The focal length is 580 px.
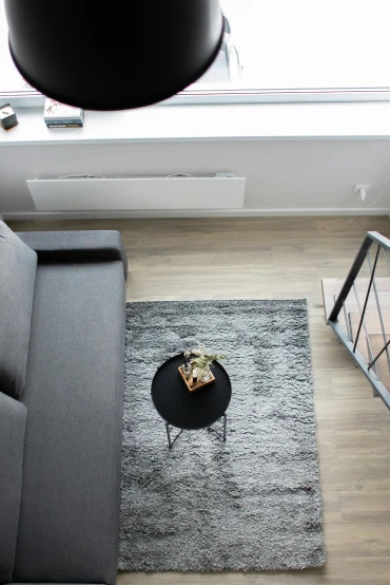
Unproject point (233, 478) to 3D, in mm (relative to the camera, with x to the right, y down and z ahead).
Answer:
(215, 1036, 3141)

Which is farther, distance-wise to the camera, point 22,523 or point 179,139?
point 179,139

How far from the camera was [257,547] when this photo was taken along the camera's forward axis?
2.98 meters

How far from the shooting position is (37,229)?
3918 mm

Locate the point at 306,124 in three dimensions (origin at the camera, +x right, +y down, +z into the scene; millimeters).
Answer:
(640, -966, 3444)

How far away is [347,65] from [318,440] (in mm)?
2300

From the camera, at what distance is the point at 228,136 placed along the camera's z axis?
3.39 meters

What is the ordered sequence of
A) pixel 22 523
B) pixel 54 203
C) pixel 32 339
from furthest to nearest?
pixel 54 203
pixel 32 339
pixel 22 523

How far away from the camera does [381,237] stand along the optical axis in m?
2.65

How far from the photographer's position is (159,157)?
3.56 meters

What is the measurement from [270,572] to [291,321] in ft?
4.78

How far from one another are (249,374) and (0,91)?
2.22 meters

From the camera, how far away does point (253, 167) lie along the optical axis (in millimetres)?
3642

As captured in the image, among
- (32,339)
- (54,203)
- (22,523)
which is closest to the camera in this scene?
(22,523)

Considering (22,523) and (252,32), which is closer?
(22,523)

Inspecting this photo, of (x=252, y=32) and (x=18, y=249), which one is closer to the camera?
(x=18, y=249)

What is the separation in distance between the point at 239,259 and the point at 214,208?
37 centimetres

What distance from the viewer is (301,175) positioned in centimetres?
371

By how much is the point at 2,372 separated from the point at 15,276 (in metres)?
0.53

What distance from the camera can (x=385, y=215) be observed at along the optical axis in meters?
4.02

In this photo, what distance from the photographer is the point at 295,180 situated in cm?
374

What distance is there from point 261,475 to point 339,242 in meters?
1.65

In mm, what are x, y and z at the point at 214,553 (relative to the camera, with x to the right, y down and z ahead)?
(105, 1385, 2959)
